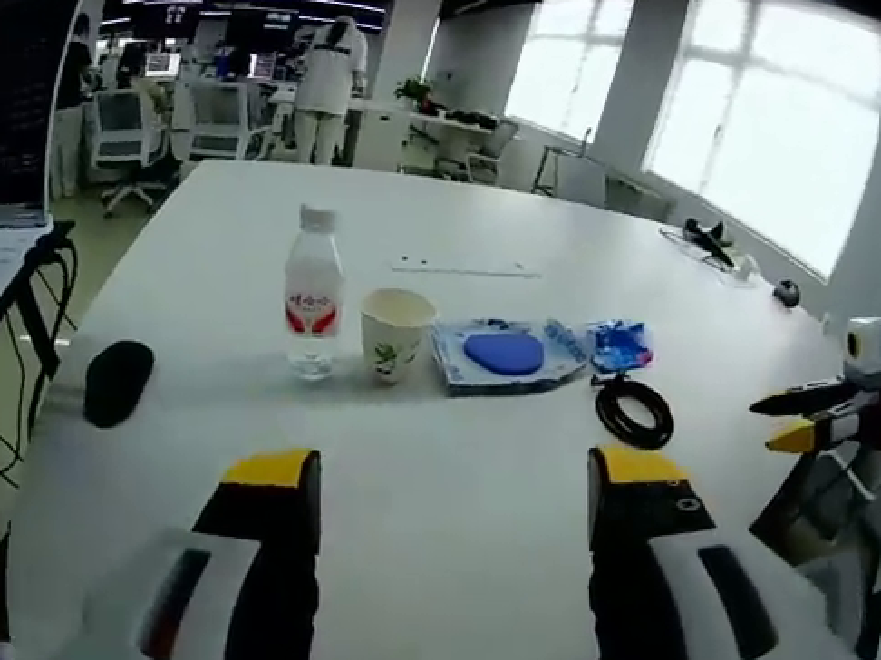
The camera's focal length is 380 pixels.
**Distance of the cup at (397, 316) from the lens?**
37.3 cm

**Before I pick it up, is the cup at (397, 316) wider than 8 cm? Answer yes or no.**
no

